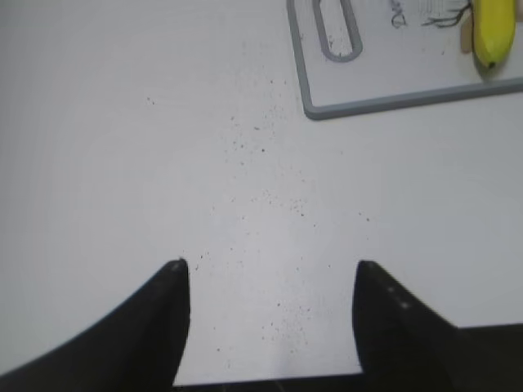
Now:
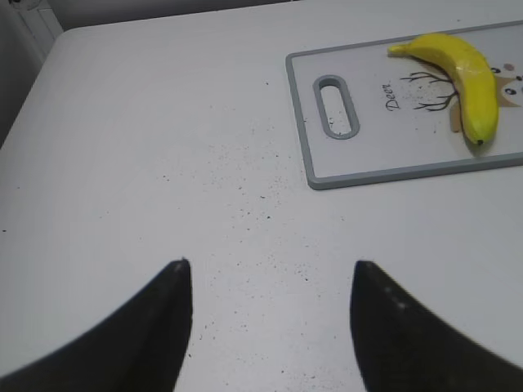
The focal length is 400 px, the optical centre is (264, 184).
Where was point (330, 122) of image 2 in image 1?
[330, 41]
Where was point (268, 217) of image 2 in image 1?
[263, 150]
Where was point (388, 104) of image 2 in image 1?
[394, 20]
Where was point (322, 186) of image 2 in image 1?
[320, 116]
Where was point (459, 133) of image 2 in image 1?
[469, 54]
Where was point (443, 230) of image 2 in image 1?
[445, 162]
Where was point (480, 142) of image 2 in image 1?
[492, 64]
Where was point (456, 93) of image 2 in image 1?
[469, 6]
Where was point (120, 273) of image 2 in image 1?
[112, 210]
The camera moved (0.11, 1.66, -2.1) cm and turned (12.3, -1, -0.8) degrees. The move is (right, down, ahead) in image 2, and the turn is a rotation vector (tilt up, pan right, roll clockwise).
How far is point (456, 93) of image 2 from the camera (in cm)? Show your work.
Match in image 1: (469, 6)
Lens distortion: small
Corrected for the turn = (469, 6) rotated by (-12.3, 1, 0.8) degrees = (466, 103)
Shift in x = 466 - 456 = 10 px
Pixels from centre = 466 - 264 = 202 px
Depth = (focal length × move right - pixels from centre × move ahead) / shift = (400 × 0.11 - 202 × (-2.1)) / 10 = (44 - (-424.2)) / 10 = 468.2 / 10 = 46.8 cm
